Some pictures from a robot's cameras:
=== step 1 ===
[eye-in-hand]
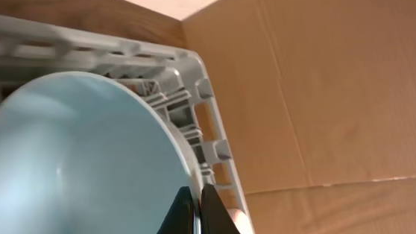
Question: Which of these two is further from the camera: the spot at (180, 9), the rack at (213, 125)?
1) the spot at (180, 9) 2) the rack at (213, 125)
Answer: 1)

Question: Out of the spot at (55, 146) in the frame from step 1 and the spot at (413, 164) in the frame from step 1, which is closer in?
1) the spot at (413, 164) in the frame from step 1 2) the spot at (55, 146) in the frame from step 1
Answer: 2)

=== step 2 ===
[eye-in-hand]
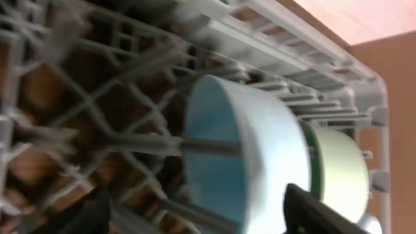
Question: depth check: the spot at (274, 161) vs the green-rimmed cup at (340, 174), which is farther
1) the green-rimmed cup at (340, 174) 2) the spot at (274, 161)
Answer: 1)

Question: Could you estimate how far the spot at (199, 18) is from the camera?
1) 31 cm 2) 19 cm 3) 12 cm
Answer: 2)

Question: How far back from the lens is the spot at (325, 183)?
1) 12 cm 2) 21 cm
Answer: 2)

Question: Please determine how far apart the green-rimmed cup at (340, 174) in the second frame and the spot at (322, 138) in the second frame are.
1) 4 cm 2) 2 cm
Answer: 1)

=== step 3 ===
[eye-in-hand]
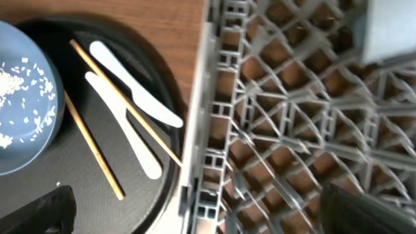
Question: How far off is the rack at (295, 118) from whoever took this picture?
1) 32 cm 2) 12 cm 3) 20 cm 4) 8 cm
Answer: 1)

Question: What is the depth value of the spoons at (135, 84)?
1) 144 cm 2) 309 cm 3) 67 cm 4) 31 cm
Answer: 4)

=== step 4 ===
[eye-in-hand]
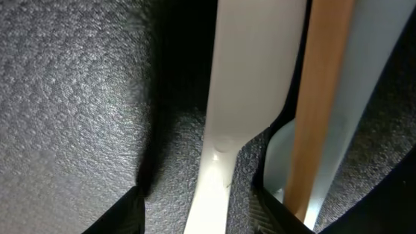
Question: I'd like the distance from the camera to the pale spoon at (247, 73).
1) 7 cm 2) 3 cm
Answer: 1)

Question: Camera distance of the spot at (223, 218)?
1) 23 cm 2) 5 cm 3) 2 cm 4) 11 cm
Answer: 4)

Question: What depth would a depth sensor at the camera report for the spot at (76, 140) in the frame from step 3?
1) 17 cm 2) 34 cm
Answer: 2)

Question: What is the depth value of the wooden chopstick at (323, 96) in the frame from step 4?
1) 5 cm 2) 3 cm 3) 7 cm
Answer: 3)

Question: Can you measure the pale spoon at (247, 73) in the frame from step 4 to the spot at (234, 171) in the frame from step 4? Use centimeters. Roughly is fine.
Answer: 4 cm.

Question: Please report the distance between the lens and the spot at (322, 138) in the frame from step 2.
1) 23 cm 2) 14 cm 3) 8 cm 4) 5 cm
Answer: 1)

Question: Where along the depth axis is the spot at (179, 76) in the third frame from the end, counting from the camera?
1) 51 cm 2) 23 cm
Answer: 2)

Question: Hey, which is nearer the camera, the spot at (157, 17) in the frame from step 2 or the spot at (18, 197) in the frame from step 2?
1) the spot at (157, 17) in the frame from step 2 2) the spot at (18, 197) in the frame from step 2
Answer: 2)

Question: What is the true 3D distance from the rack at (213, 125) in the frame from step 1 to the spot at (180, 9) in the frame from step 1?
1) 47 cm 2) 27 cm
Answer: 2)

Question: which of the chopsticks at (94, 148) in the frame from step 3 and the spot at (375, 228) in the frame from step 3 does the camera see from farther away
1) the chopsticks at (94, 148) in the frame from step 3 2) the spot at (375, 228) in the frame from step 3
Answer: 1)

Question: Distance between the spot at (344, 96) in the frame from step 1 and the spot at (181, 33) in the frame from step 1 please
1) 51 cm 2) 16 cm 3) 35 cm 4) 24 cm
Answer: 3)

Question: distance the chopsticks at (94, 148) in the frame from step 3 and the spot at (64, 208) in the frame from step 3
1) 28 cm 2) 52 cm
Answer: 1)

